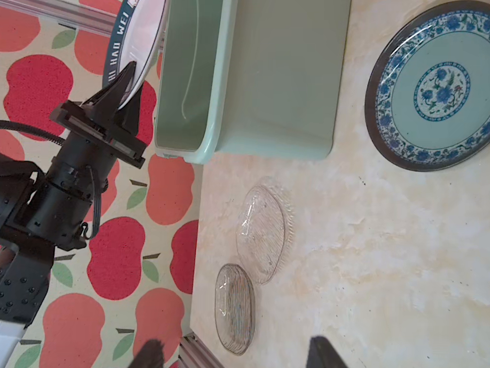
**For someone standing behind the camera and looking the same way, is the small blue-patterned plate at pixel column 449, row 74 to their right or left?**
Right.

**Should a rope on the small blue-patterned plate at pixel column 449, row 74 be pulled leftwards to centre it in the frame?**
Yes.

